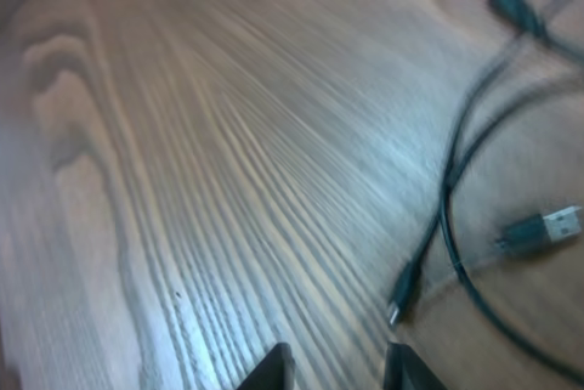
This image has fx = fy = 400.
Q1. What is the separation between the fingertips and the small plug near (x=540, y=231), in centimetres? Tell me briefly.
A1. Close to 11.2 centimetres.

